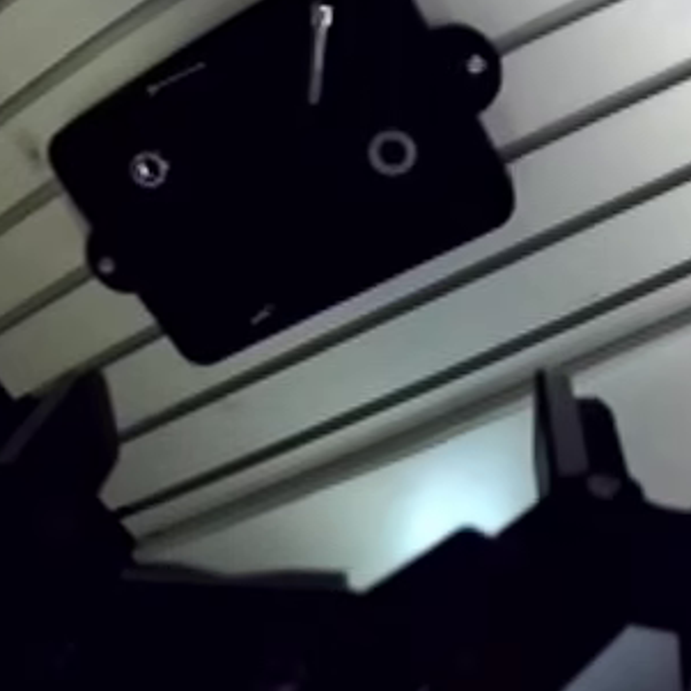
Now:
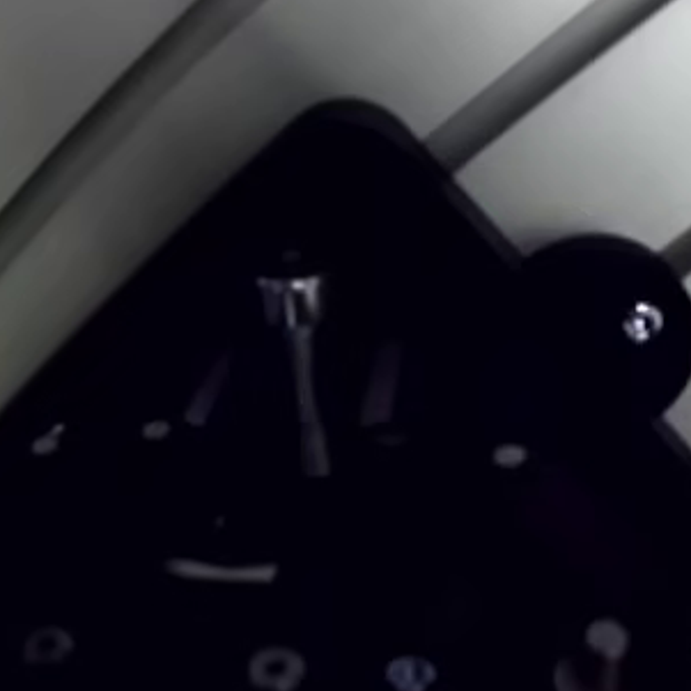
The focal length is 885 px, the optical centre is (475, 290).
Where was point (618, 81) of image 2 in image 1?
out of view
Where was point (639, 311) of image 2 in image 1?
[474, 57]
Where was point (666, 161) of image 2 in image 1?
[501, 1]
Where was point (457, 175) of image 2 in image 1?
out of view
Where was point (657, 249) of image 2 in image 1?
[490, 38]
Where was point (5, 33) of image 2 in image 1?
out of view
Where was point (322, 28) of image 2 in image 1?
out of view
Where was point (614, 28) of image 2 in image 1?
out of view
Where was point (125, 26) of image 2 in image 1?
out of view
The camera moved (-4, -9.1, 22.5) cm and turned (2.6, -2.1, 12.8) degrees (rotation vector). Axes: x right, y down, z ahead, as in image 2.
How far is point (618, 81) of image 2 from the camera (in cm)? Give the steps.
In image 1: out of view, so can't triangulate
Depth by eye ≈ 16.7 cm
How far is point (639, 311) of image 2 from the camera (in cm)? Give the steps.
In image 1: (474, 57)
Lens distortion: small
With the camera's turn undone = (474, 57) rotated by (-2.6, 2.1, -12.8) degrees = (459, 102)
Shift in y = 102 − 311 = -209 px
Pixels from centre = 102 − 290 = -188 px
Depth = (focal length × move down − pixels from centre × move ahead) / shift = (885 × (-9.1) − (-188) × 22.5) / (-209) = (-8053.5 − (-4230)) / (-209) = -3823.5 / (-209) = 18.3 cm
